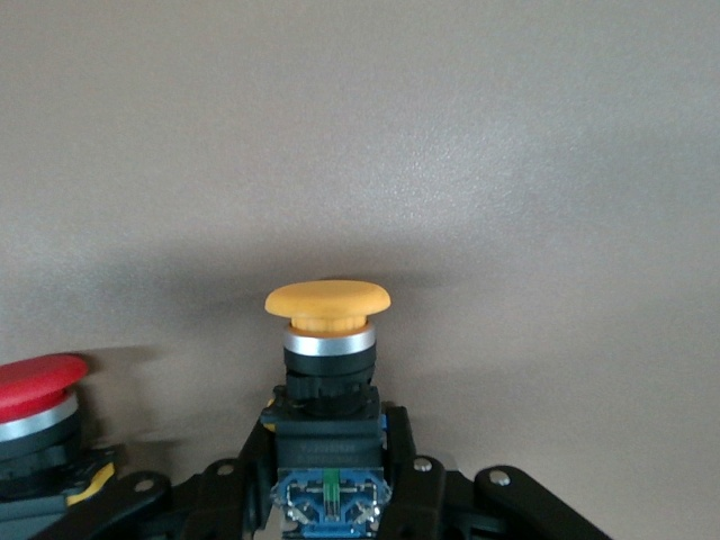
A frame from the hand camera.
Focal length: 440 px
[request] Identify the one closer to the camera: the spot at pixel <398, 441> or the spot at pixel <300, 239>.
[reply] the spot at pixel <398, 441>
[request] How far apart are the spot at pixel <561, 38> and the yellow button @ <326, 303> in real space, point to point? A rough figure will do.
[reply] 123 mm
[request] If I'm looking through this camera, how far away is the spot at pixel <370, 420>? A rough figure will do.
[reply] 131 mm
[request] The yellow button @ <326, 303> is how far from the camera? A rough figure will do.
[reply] 131 mm
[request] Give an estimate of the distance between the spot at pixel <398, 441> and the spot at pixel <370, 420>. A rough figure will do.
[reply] 11 mm
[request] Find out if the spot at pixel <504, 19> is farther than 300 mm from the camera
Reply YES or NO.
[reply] NO
